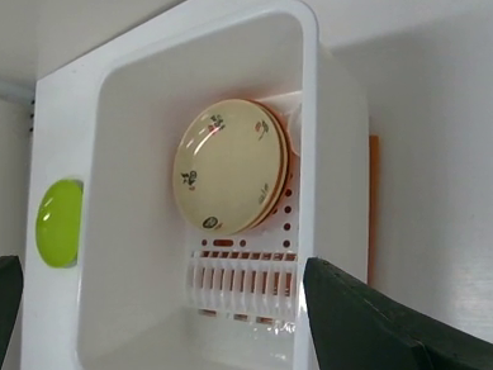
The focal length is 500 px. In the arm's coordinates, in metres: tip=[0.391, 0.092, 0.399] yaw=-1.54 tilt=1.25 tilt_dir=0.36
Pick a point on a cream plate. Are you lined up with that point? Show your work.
Cream plate: pixel (228, 160)
Going straight down, the gripper lands at: (490, 306)
Error right in the image ≈ -0.226 m
Error up in the image ≈ 0.165 m
Image right, in the arm's axes = (cos(yaw), sin(yaw)) = (cos(-1.54), sin(-1.54)) = (0.031, -1.000)
Image up, in the arm's axes = (-sin(yaw), cos(yaw)) = (1.000, 0.031)
Move = error right · image right + error up · image up = -0.226 · (0.031, -1.000) + 0.165 · (1.000, 0.031) = (0.158, 0.231) m
New position = tip + move = (0.391, 0.092) + (0.158, 0.231) = (0.549, 0.323) m
Distance to move = √(0.158² + 0.231²) = 0.280 m
Lined up (within 0.02 m)? 0.280 ≥ 0.02, so no
